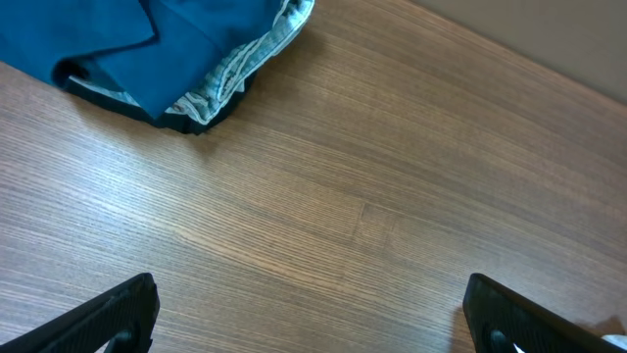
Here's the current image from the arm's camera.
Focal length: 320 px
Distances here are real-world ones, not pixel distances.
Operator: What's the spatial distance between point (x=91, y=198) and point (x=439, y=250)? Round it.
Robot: 35cm.
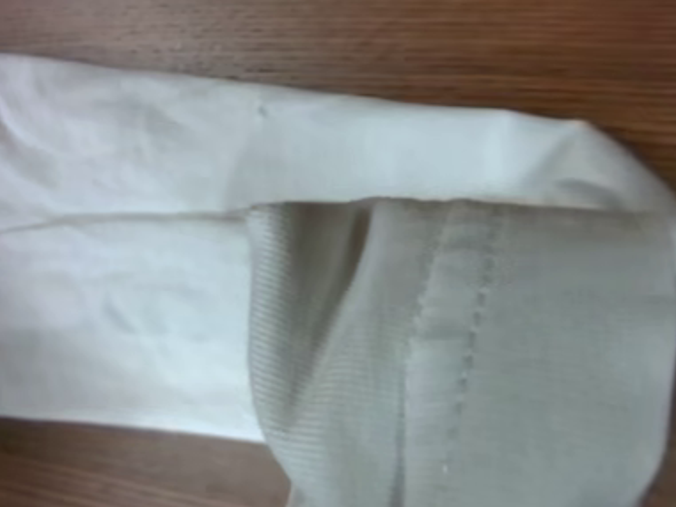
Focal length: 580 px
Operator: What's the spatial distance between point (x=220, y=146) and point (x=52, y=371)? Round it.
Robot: 13cm.
